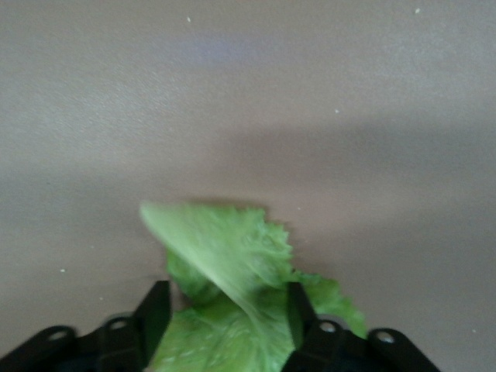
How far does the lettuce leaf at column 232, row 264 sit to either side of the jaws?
0.3cm to the right
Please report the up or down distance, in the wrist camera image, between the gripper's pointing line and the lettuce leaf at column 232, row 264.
2.7cm up
